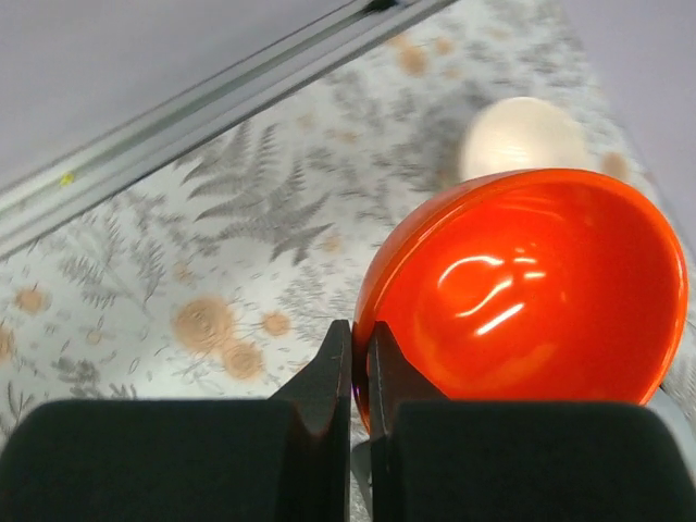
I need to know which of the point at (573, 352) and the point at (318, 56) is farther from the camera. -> point at (318, 56)
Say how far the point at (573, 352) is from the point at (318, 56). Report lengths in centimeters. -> 35.7
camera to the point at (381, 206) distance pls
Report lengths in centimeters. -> 41.9
